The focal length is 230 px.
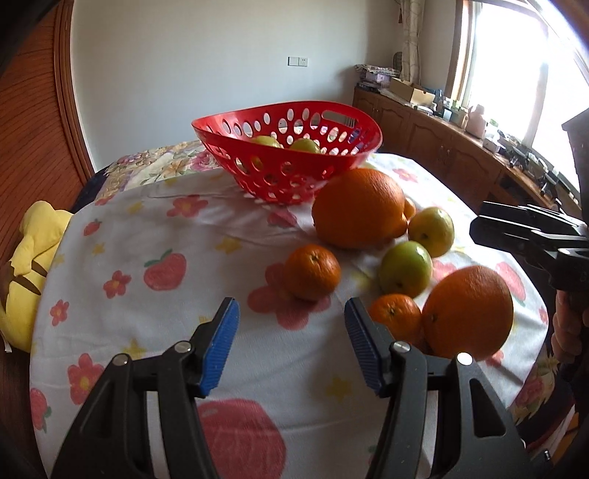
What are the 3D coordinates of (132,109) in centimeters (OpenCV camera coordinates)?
(-132.3, -111.1, 126.4)

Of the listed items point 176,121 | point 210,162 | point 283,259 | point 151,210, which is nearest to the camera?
point 283,259

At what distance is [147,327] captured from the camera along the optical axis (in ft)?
0.507

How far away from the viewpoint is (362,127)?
29.3 cm

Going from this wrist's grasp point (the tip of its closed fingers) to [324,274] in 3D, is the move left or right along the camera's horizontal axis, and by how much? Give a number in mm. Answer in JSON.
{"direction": "right", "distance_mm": 23}

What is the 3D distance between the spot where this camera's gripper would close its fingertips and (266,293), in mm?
66

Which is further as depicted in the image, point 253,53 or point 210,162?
point 253,53

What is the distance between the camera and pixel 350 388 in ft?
0.448

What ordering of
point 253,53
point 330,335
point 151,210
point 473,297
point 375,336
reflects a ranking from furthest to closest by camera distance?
point 253,53 > point 151,210 > point 330,335 > point 473,297 > point 375,336

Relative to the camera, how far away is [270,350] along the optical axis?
0.512ft

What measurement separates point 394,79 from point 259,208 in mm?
1862

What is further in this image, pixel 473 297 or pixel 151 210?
pixel 151 210

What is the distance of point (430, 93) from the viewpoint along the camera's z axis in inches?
47.47

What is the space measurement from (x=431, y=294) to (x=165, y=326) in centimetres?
21.5

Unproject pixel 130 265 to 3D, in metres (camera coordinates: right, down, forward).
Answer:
(-0.176, 0.023, 0.198)

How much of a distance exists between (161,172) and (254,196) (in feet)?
2.648

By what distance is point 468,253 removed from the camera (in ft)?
0.791

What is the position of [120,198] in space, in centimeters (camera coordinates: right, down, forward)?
(-27.7, -7.3, 28.0)

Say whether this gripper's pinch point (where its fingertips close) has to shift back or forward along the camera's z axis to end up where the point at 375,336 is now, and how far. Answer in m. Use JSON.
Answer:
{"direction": "back", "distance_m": 0.049}

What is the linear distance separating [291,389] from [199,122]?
0.299 meters

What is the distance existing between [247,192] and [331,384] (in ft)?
0.810

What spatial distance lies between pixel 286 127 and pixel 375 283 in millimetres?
297

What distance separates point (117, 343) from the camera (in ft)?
0.451

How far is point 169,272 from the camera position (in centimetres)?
19.8

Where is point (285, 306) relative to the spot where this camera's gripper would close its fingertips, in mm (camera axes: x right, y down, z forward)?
(-6, 17, 53)

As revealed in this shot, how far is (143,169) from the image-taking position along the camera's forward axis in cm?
83.1

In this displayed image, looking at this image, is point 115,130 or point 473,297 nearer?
point 473,297
